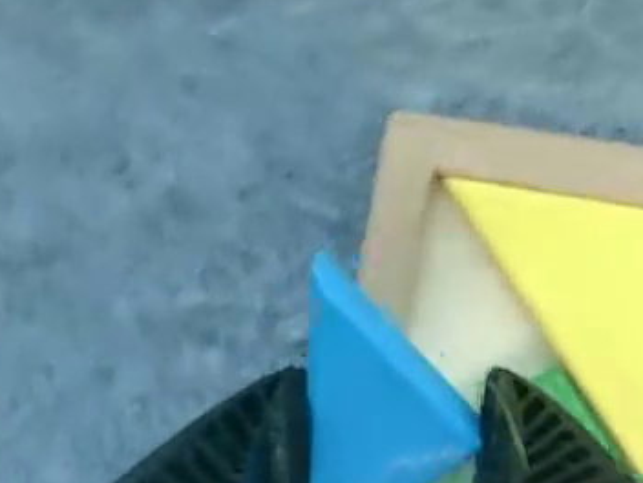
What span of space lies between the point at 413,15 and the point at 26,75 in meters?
0.084

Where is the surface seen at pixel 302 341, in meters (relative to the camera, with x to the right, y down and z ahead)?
(-0.004, 0.019, 0.160)

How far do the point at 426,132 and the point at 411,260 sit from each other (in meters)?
0.023

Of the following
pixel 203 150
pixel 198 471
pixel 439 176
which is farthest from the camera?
pixel 203 150

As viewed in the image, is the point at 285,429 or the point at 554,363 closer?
the point at 285,429

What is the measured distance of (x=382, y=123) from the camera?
0.155m

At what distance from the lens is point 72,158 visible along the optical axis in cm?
17.6

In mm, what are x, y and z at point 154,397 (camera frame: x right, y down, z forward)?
(-34, 32, 170)

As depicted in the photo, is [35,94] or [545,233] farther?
[35,94]

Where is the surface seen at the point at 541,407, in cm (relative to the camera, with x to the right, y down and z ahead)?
(3.2, 2.4, 11.7)

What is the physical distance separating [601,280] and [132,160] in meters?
0.096

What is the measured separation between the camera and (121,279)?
17.2 cm

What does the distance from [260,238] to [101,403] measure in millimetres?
49

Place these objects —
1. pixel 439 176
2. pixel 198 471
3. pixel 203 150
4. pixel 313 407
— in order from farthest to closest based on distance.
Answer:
pixel 203 150 > pixel 439 176 > pixel 313 407 > pixel 198 471

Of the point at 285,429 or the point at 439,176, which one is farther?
the point at 439,176

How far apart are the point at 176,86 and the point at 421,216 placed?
0.059 m

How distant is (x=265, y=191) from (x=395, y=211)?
30 millimetres

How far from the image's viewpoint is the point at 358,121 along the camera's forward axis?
0.514 ft

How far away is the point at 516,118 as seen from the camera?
147 millimetres

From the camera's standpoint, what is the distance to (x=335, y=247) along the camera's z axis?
6.22 inches

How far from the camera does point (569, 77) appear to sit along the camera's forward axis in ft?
0.474

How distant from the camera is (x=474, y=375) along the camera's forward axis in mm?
147

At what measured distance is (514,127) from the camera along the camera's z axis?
0.484 feet
